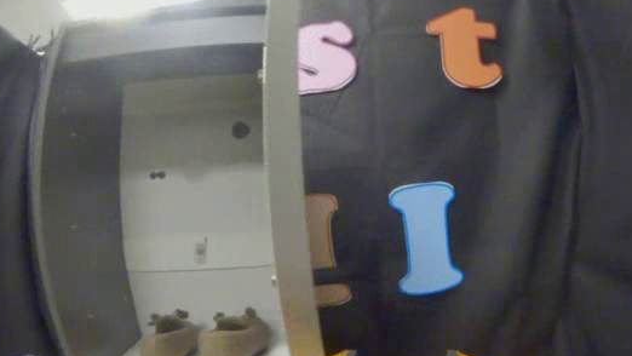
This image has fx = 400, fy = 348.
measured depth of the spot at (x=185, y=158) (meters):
0.809
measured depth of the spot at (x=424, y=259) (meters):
0.835
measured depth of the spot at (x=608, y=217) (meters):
0.662
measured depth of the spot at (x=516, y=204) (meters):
0.797
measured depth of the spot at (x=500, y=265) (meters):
0.795
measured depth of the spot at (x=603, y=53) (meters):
0.691
